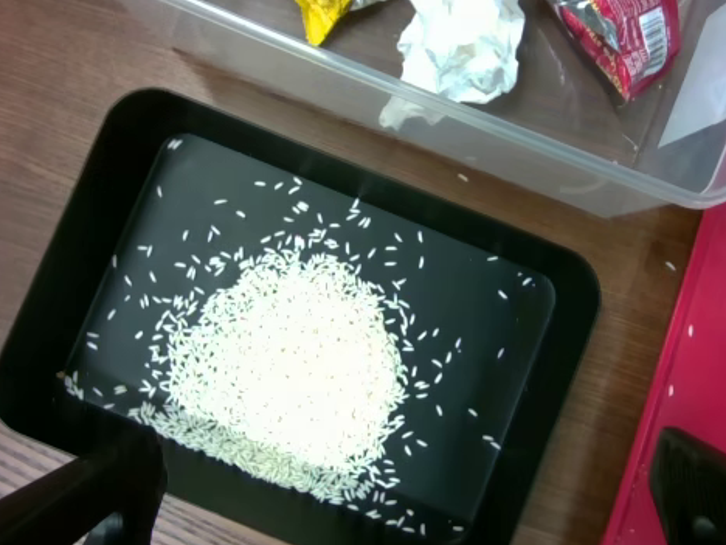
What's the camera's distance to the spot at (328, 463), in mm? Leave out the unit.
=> 284
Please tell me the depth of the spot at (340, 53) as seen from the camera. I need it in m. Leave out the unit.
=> 0.301
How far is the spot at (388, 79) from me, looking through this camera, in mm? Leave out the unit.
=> 200
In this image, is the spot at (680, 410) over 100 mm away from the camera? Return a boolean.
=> true
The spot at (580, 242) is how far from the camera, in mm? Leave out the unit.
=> 284
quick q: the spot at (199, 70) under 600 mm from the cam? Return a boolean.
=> true
